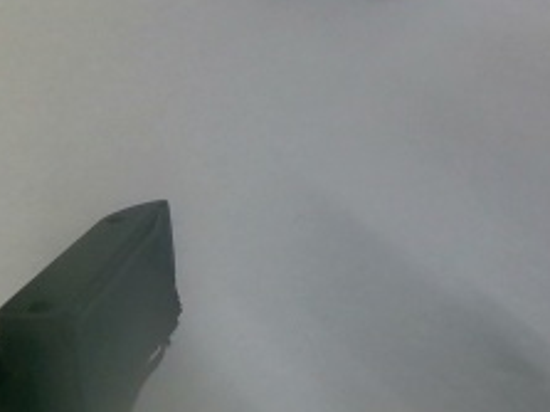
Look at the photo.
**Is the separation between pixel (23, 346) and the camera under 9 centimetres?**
yes

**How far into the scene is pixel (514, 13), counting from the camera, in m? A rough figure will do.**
around 0.17 metres

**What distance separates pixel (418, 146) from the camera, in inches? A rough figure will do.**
around 6 inches

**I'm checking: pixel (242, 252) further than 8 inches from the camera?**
no

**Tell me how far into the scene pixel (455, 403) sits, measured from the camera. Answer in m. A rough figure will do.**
around 0.12 metres

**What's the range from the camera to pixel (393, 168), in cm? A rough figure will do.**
around 16 centimetres

